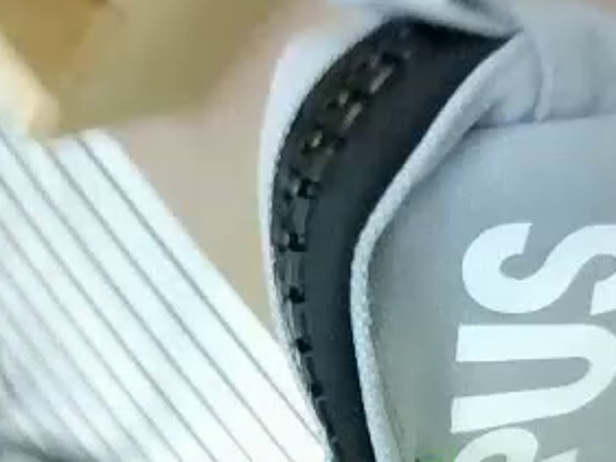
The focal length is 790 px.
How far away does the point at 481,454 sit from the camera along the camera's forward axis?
0.497 ft

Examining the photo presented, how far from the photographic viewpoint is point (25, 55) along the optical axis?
0.25m

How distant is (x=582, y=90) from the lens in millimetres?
126

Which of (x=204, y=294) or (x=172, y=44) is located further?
(x=204, y=294)

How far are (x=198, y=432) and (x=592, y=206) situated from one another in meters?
0.46

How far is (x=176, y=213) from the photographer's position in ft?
1.08

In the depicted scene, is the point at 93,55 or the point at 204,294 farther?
the point at 204,294

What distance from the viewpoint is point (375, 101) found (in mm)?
117

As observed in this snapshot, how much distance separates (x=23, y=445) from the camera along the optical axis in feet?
2.18

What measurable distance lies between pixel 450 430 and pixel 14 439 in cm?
61.6

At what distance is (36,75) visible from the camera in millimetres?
242

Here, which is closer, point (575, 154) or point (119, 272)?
point (575, 154)

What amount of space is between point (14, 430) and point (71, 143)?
0.924ft

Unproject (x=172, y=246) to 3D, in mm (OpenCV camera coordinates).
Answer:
(-90, 9, 524)

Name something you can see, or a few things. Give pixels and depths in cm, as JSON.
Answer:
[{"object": "pouch", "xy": [560, 327], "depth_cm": 14.6}]

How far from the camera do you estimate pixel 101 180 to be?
1.771ft

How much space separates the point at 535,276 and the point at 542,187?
1.8 centimetres

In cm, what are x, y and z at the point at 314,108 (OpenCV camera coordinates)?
(0.1, -1.9, 12.0)
